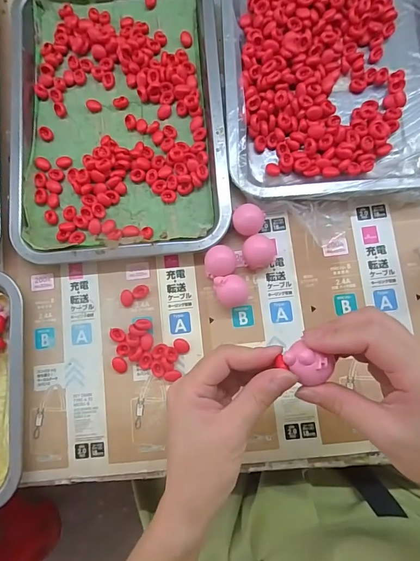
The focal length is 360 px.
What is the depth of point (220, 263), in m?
0.32
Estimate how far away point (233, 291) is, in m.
0.31
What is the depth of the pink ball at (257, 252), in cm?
33.4
